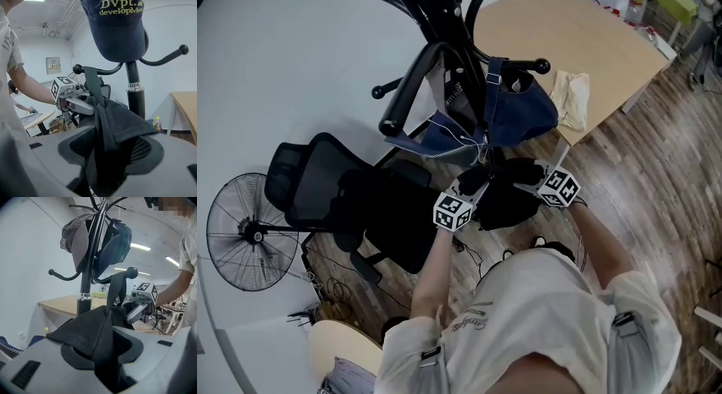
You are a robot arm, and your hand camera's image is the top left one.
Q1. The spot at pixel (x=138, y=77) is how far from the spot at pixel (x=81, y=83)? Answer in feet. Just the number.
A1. 5

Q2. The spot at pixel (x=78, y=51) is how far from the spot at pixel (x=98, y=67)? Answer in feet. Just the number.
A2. 4

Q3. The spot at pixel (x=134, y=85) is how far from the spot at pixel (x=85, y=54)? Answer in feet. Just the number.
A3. 6

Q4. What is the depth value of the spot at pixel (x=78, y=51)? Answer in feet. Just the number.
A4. 6

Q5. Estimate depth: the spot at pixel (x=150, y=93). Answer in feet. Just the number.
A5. 3

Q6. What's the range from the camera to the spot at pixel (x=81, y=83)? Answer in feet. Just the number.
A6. 5

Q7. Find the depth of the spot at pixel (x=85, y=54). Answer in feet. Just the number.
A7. 5

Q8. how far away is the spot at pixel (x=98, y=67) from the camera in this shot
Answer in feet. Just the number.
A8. 5

